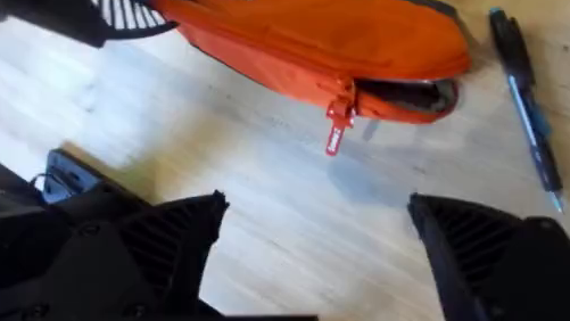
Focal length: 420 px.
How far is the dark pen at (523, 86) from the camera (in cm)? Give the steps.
Physical size ≈ 14.1 cm
Edge pixels: (498, 8), (561, 200)
Apparent size = √((561 − 498)² + (200 − 8)²) = 202 px
Distance from the camera = focal length × physical size ÷ apparent size = 420 × 14.1 ÷ 202 = 29.3 cm
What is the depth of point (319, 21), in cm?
25.7
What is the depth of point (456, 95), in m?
0.287
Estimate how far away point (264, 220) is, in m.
0.400
